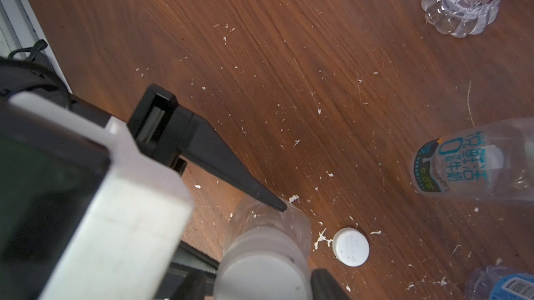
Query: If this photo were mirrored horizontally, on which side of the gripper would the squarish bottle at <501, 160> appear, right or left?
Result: left
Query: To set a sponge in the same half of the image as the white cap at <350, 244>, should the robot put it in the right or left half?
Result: right
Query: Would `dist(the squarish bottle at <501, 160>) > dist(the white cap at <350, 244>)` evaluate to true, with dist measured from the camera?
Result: no
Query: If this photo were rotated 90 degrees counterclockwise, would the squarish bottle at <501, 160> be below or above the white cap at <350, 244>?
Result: above
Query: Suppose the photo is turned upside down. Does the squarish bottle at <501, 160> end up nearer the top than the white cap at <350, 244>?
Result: no
